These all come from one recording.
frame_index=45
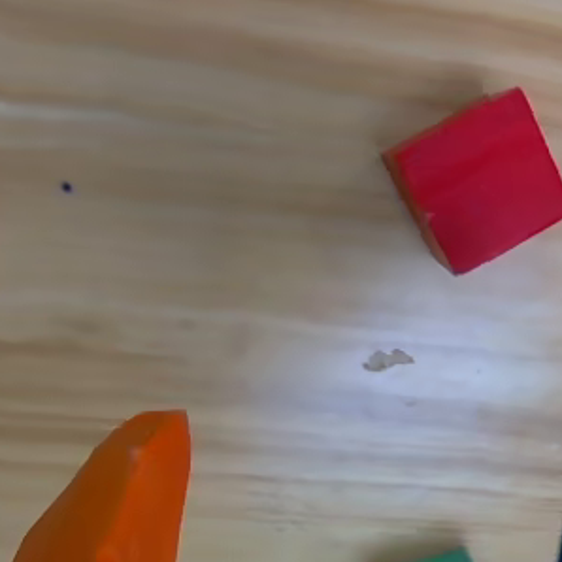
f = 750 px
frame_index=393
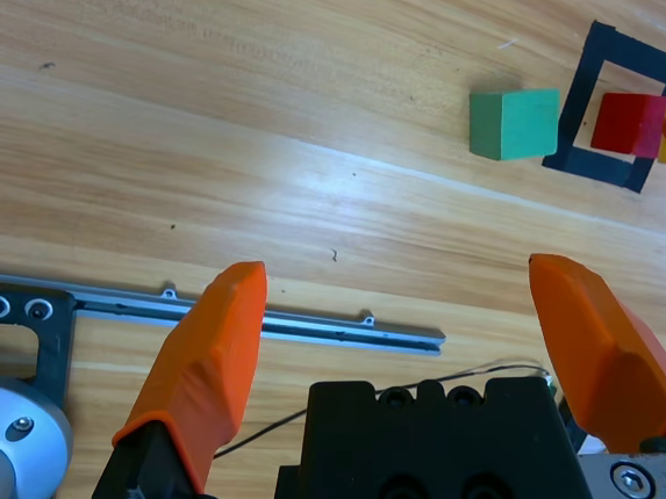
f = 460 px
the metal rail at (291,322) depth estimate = 311 mm
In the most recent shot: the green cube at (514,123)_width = 55 mm
